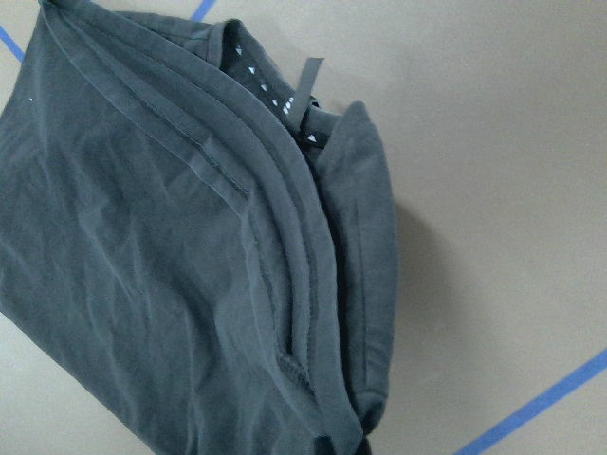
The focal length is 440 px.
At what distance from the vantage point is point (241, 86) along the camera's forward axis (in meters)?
0.329

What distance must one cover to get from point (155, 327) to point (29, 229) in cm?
16.4

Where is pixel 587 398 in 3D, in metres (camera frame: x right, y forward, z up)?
(0.186, 0.287, -0.113)

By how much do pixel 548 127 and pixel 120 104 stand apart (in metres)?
0.325

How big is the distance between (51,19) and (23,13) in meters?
0.051

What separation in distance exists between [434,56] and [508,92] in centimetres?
5.6

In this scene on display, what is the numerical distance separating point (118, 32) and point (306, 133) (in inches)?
7.59

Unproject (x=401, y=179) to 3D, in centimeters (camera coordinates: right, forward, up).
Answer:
(7.0, 31.8, 3.4)

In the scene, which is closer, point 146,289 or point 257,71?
point 257,71

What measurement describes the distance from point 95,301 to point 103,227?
7.2 cm

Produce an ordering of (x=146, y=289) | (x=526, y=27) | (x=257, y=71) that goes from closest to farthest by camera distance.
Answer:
(x=526, y=27) → (x=257, y=71) → (x=146, y=289)

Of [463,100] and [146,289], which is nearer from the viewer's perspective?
[463,100]

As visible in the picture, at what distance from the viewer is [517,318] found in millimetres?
298

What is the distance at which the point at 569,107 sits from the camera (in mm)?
280

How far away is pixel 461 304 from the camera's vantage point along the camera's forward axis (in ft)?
1.017

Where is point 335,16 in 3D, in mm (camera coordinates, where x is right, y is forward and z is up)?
(23, 327, 156)

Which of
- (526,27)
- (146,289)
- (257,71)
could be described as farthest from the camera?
(146,289)

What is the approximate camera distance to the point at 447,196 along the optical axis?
30.9cm

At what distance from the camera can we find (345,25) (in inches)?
12.78

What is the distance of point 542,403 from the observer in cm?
29.5

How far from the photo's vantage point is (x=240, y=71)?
0.346 meters

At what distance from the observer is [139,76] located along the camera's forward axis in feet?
1.189

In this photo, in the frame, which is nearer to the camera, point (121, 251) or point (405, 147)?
point (405, 147)
